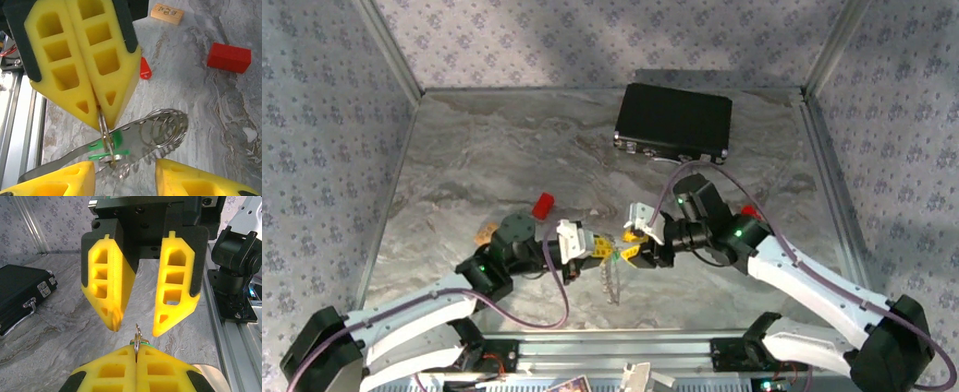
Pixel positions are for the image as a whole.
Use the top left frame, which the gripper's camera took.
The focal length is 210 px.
The horizontal offset in the image from the tool tip to the red key at 144,69 is 3.5 cm right.
The approach depth from the fingertips to the red key at 144,69 is about 25.7 cm.
